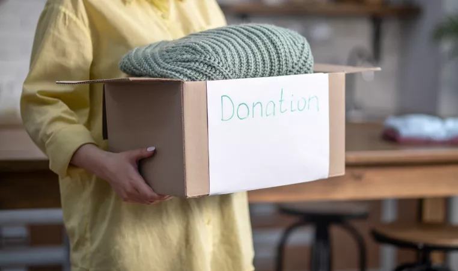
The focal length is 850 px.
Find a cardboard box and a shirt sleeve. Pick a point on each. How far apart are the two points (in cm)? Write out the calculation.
Cardboard box: at (231, 129), depth ~ 182.9 cm
Shirt sleeve: at (54, 99), depth ~ 200.5 cm
Offset across the image ~ 42.1 cm
Depth offset = 200.5 - 182.9 = 17.6 cm
Total distance = sqrt(offset across the image**2 + depth offset**2) = sqrt(42.1**2 + 17.6**2) = 45.6 cm
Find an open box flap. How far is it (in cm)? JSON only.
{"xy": [119, 80], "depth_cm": 172.2}
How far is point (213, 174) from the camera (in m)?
1.819
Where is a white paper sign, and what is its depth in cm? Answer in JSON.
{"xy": [268, 132], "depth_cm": 188.7}
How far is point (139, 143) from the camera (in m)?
1.897
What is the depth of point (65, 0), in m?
1.976
